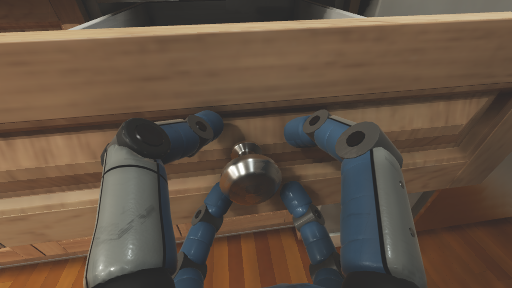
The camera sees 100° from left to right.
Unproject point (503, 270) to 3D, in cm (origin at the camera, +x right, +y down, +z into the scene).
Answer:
(92.8, 47.4, 80.5)

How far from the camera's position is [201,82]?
4.14 inches

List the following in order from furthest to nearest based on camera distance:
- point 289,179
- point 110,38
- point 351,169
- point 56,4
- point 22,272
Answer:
point 22,272
point 56,4
point 289,179
point 110,38
point 351,169

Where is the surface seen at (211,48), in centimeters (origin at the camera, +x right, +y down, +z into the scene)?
(-2.0, -4.3, 9.6)

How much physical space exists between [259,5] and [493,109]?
0.518m

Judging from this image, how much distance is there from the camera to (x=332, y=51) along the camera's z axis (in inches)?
4.13

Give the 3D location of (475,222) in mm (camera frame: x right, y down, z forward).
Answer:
(980, 350, 958)

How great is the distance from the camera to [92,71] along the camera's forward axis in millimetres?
95

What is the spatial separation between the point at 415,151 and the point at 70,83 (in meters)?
0.227

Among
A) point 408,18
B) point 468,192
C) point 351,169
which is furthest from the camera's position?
point 468,192

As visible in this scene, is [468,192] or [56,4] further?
[468,192]

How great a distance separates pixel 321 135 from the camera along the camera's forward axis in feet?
0.276

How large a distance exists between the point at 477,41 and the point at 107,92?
0.621 feet

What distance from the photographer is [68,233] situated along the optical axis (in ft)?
0.530

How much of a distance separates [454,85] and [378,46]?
0.063 meters

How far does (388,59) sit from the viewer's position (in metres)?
0.112

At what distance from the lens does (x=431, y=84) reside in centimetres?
12.5

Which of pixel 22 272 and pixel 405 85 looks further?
pixel 22 272

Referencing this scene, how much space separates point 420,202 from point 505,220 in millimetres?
563

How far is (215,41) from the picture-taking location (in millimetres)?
95

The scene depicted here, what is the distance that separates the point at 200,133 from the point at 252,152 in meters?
0.047

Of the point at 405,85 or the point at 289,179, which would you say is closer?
the point at 405,85

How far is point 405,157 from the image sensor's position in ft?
0.560
